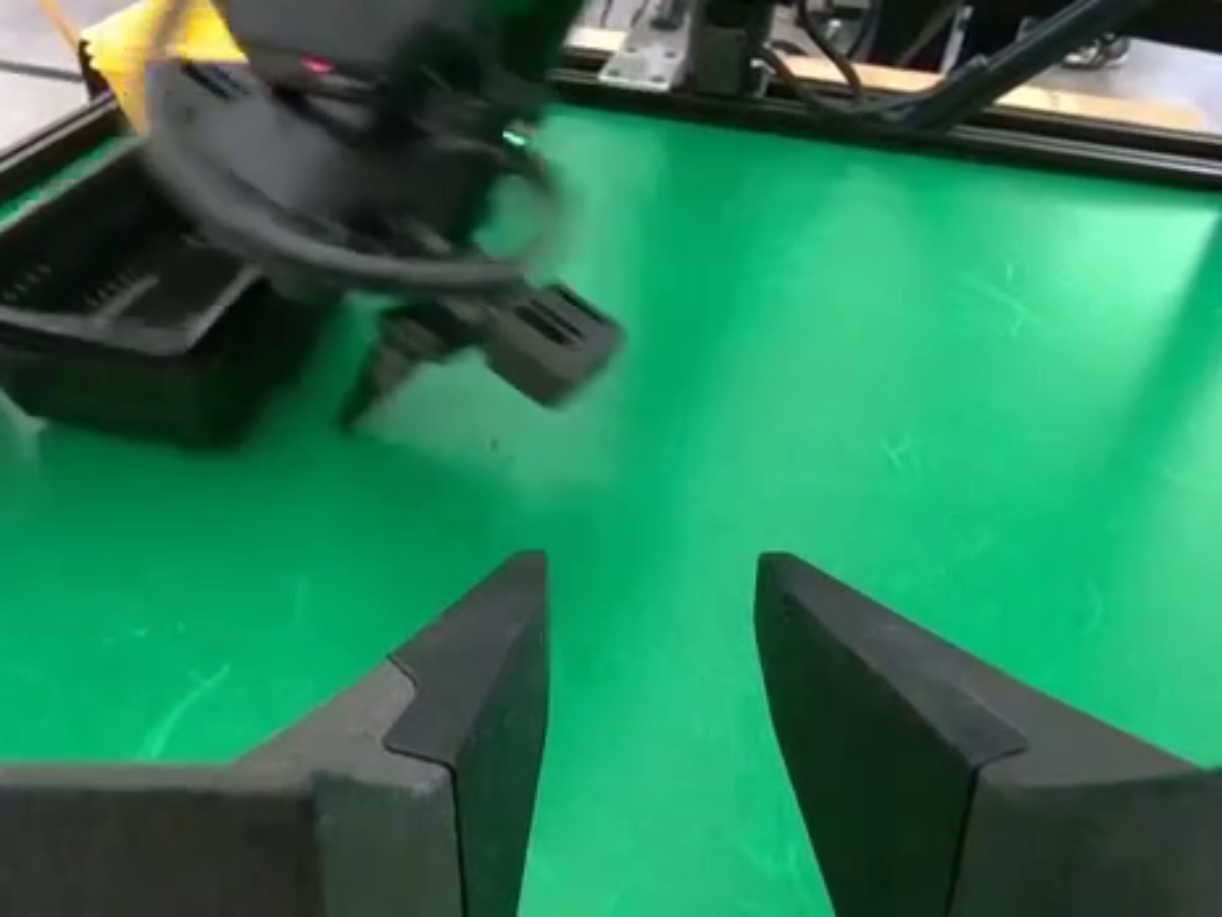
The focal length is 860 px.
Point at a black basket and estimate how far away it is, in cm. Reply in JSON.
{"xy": [135, 335], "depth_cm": 28.6}
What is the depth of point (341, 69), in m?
0.212
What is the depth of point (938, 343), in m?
0.407
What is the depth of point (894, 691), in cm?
6.8
